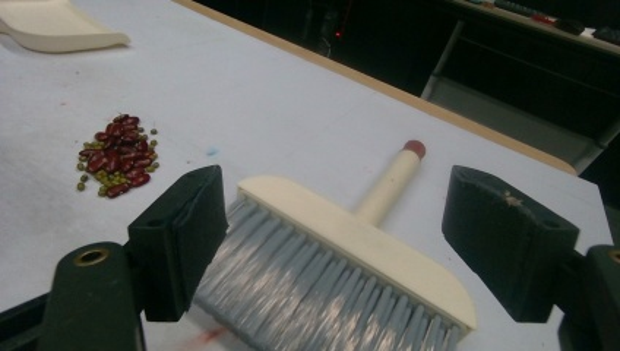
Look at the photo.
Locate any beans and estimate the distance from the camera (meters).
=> (116, 165), 0.224 m
